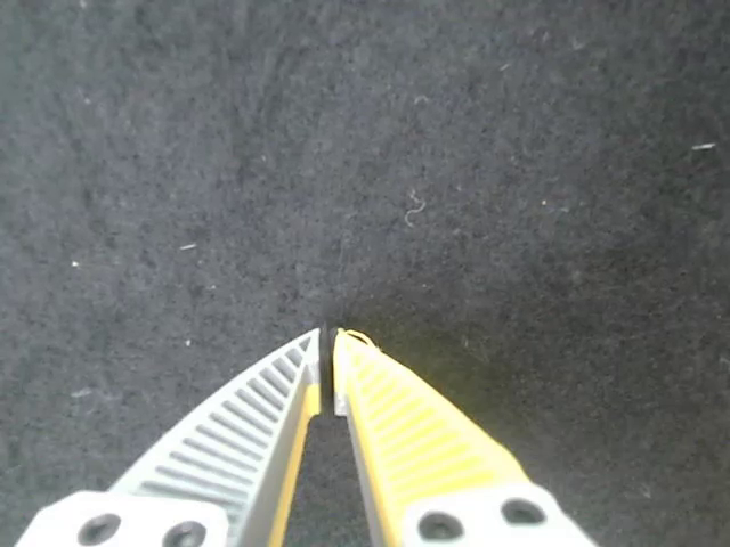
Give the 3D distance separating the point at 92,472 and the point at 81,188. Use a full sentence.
The vector from the point at 92,472 to the point at 81,188 has a length of 3.0 inches.
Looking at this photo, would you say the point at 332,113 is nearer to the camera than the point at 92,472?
Yes.
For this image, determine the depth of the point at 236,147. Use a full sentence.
The distance between the lens and the point at 236,147 is 4.5 inches.
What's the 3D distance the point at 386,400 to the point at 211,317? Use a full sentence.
The point at 386,400 and the point at 211,317 are 1.9 inches apart.
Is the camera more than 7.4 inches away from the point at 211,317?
No.
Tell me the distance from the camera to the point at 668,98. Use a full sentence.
From the viewpoint of this photo, the point at 668,98 is 4.2 inches away.
